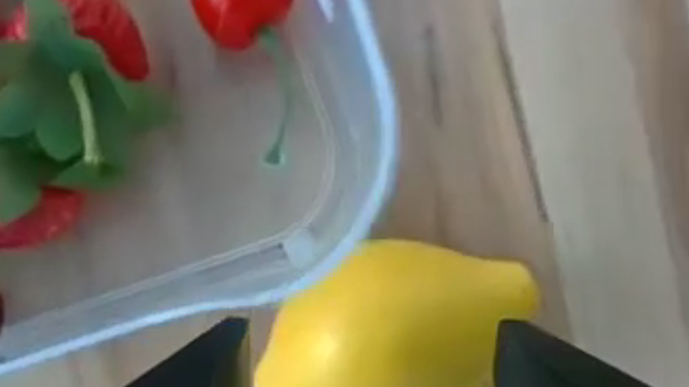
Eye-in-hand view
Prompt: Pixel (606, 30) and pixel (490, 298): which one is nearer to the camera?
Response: Pixel (490, 298)

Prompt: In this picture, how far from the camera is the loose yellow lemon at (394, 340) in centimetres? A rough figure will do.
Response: Approx. 13 centimetres

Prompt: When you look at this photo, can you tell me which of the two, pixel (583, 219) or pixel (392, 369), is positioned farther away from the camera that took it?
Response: Pixel (583, 219)

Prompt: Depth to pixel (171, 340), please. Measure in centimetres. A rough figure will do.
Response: Approx. 16 centimetres

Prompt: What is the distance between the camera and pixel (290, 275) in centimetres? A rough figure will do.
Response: Approx. 16 centimetres

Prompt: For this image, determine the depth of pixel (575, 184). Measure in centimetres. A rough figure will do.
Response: Approx. 16 centimetres

